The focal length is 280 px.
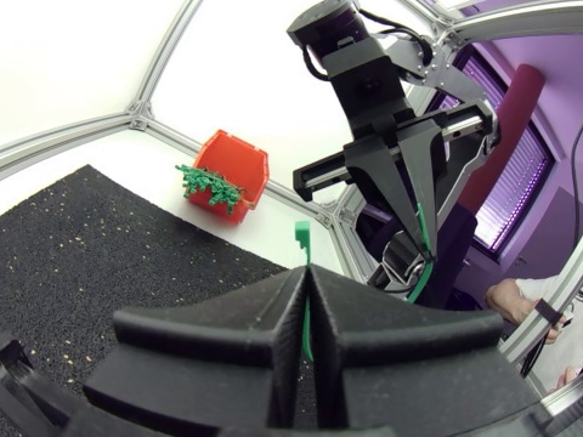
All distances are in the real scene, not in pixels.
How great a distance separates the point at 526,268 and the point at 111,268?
3.958m

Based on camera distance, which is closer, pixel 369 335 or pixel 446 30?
pixel 369 335

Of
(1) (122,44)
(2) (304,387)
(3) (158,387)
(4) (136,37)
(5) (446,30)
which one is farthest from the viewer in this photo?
(5) (446,30)

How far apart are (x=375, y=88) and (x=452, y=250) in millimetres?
1185

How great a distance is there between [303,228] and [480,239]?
3.762m

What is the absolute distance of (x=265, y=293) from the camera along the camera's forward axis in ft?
0.228

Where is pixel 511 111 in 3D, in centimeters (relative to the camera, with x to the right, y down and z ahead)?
(199.6, -94.2, 176.3)

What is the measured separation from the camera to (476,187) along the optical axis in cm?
204.5

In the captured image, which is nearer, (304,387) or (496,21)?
(304,387)

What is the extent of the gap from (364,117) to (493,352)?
0.576 feet

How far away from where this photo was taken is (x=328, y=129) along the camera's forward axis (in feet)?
2.571

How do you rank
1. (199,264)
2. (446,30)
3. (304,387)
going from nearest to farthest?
(304,387)
(199,264)
(446,30)

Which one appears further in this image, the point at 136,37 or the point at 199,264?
the point at 136,37

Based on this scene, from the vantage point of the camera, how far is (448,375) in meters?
0.033

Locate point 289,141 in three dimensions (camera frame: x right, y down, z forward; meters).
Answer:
(-0.007, -0.228, 0.794)

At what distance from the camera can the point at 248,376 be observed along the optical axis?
0.120ft

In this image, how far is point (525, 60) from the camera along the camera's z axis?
160.1 cm

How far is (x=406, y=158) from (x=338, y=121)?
26.33 inches

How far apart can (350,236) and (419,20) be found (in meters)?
0.722

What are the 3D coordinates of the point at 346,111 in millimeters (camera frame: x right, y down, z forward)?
(39, -76, 181)

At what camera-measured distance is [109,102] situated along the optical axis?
1.807ft

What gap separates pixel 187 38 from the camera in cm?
63.6

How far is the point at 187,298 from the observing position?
1.041ft
